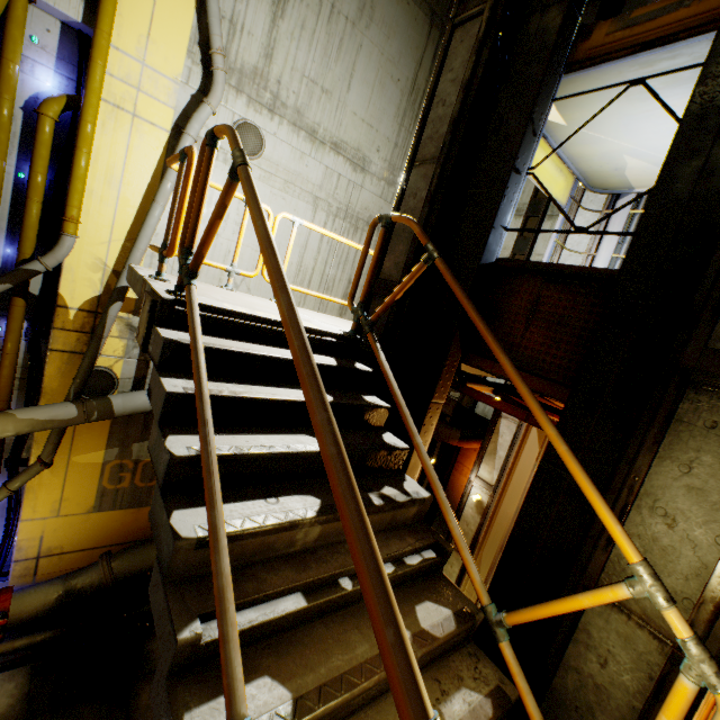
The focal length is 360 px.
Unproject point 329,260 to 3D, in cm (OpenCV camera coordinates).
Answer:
(-91, -294, 1062)

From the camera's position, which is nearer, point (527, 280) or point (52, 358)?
point (527, 280)

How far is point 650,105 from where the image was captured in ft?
12.6

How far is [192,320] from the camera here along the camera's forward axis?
2.55 metres

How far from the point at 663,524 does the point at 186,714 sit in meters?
2.64

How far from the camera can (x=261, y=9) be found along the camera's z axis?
7.80 meters

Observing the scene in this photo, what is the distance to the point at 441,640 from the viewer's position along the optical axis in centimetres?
225

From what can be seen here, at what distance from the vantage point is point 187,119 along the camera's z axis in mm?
7629

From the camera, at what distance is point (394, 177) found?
36.3 ft

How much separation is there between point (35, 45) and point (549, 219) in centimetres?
1142

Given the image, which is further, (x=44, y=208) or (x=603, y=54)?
(x=44, y=208)

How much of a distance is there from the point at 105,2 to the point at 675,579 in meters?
10.4

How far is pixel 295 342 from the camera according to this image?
1394 mm

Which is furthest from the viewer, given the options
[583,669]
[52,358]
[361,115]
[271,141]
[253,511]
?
[361,115]

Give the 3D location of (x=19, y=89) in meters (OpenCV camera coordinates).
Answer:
(-6.09, -4.84, 6.44)

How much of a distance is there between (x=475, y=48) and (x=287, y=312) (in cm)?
391

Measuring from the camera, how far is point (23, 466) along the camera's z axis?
26.6 feet

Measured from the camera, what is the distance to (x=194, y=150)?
3344mm

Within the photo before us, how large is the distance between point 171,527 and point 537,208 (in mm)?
10852

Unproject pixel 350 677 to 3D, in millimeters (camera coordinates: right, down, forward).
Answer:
(-49, 1634, 1851)

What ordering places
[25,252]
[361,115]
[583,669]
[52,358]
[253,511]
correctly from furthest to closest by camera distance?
[361,115]
[52,358]
[25,252]
[583,669]
[253,511]

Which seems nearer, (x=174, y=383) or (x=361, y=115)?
(x=174, y=383)

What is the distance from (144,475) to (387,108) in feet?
39.5
